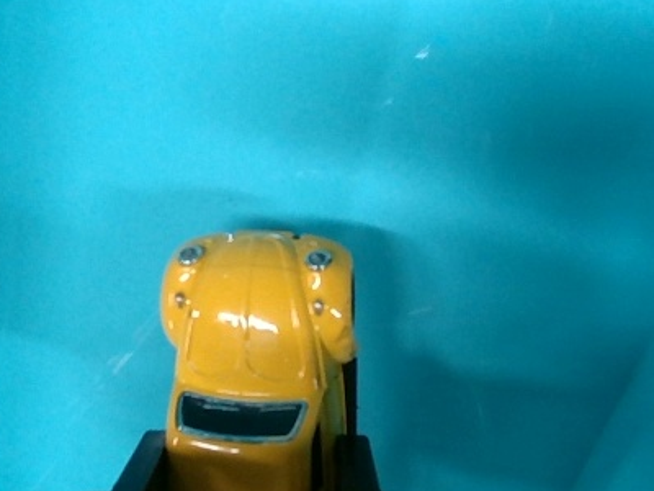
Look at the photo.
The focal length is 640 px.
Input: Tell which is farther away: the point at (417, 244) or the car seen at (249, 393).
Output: point at (417, 244)
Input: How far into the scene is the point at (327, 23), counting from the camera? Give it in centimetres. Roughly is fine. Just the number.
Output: 16
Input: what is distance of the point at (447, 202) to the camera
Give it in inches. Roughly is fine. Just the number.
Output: 7
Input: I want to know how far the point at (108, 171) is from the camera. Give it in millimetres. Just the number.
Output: 188
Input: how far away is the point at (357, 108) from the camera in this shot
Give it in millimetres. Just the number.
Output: 171
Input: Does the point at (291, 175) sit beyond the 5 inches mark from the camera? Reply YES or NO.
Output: YES.
